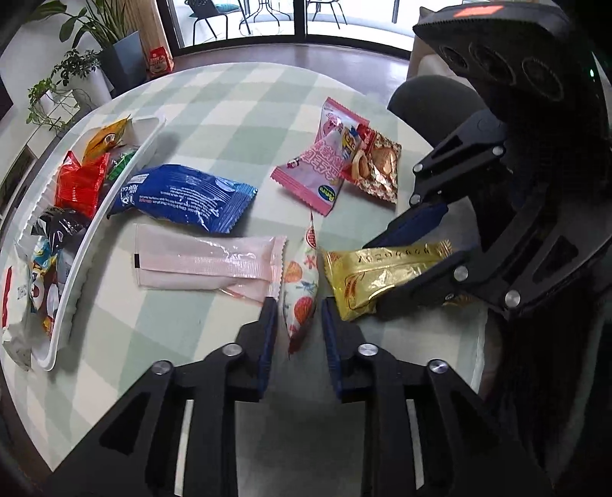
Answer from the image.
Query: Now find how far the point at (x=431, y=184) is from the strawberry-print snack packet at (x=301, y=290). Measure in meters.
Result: 0.114
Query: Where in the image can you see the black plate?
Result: Black plate not visible.
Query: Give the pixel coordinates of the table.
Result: (x=237, y=95)
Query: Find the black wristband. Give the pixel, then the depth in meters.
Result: Black wristband not found.
